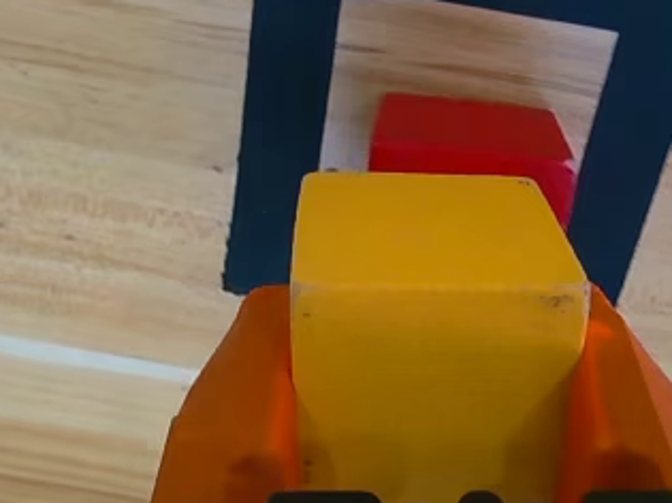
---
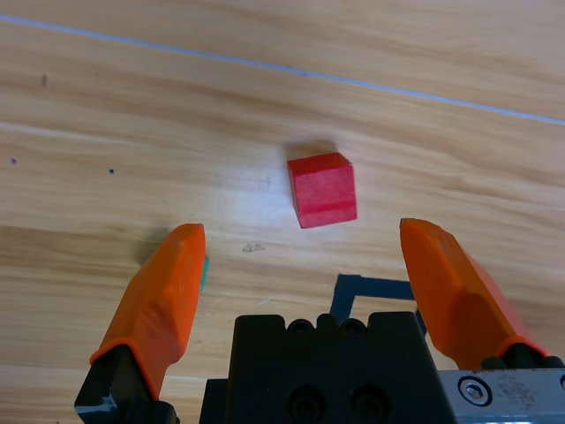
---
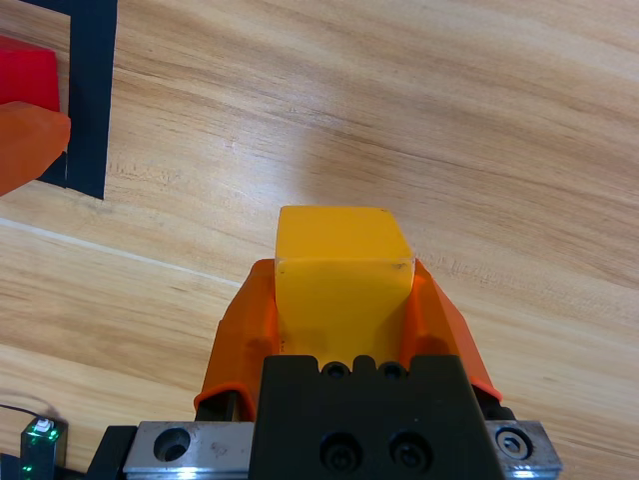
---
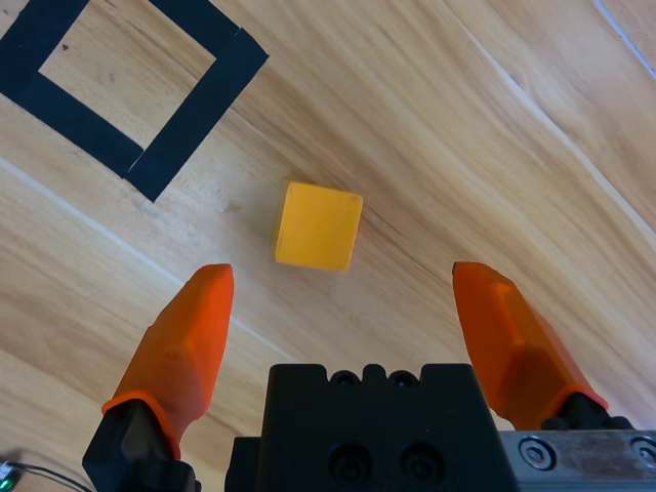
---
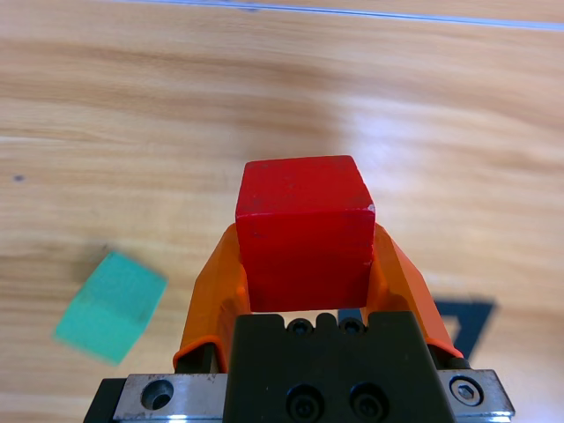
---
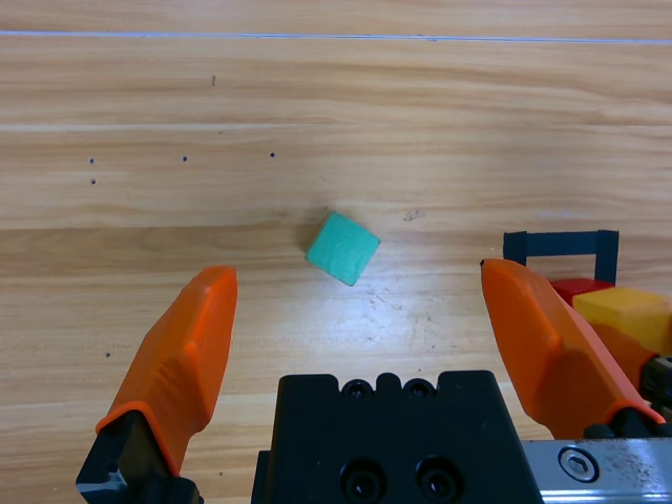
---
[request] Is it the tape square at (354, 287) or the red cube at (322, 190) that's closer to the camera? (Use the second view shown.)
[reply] The red cube
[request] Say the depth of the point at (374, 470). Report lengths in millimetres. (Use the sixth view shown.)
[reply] Around 65 millimetres
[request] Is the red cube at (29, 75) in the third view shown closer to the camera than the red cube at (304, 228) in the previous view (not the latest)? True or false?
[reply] False
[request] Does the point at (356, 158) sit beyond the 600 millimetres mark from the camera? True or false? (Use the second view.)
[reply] False
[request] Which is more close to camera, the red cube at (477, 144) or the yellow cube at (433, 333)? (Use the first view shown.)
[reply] The yellow cube
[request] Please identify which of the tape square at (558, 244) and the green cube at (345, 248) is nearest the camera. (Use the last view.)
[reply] The green cube
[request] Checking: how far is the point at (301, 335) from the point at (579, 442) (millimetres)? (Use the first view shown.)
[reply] Around 41 millimetres
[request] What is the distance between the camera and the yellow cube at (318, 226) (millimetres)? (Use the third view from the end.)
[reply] Around 200 millimetres
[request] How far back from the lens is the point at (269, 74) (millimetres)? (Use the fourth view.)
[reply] Around 217 millimetres
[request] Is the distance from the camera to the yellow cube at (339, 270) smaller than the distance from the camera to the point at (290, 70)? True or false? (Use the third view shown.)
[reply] True
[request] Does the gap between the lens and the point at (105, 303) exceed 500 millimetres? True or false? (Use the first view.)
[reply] False
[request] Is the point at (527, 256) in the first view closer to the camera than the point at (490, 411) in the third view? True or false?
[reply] False
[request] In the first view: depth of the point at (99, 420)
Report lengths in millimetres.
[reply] Around 247 millimetres
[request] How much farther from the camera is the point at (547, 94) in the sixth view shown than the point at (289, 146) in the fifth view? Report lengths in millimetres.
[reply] 155 millimetres
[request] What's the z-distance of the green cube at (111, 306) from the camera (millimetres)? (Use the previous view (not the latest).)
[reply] Around 184 millimetres
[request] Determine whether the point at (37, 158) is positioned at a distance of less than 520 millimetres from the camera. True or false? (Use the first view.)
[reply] True
